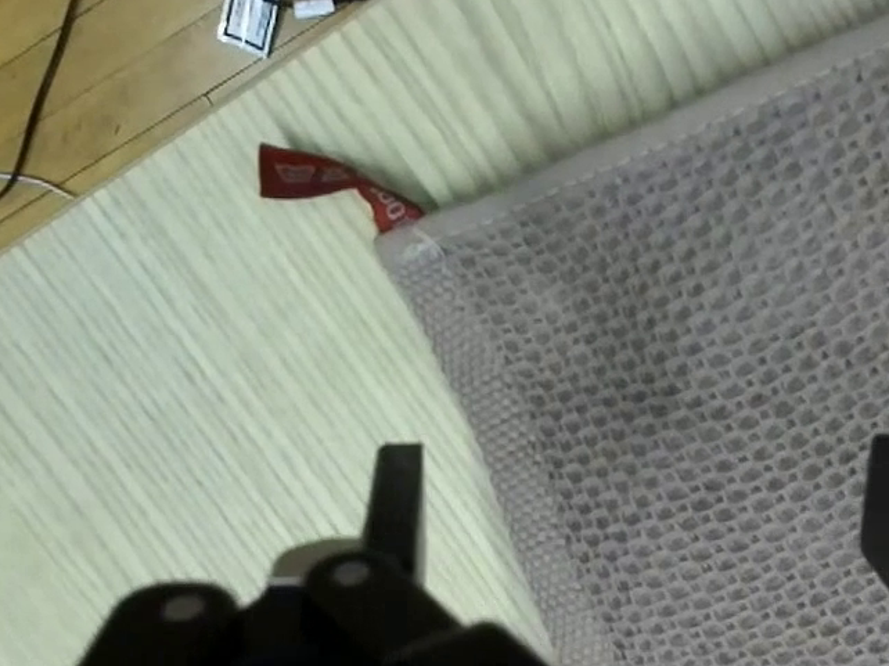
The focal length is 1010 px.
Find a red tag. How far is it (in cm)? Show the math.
Location: (301, 177)
Edge pixels: (259, 166), (423, 217)
Apparent size = sqrt((423 - 259)^2 + (217 - 166)^2) = 172 px
Real size ≈ 4.2 cm
Distance from the camera = focal length * real size / apparent size = 1010 * 4.2 / 172 = 24.7 cm
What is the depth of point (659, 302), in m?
0.245
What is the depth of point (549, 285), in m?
0.248
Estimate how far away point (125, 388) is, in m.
0.267
